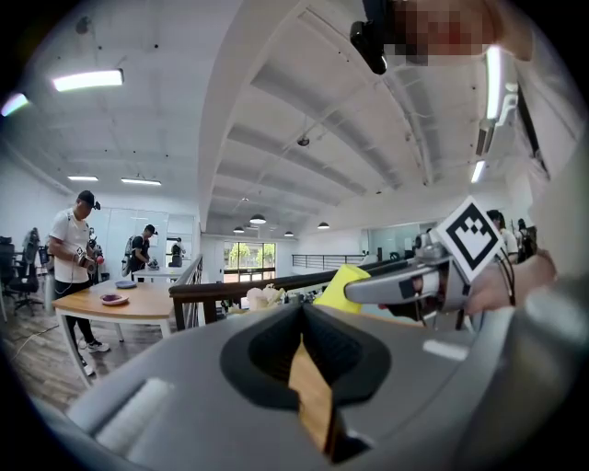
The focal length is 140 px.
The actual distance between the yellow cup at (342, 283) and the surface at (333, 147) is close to 3.91 metres.
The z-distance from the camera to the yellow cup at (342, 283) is 0.18 metres.
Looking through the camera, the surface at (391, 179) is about 4.24 metres away.
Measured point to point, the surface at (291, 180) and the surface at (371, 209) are 3.57 metres apart.
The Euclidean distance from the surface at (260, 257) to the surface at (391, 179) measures 6.48 metres.
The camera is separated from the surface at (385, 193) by 5.14 metres.
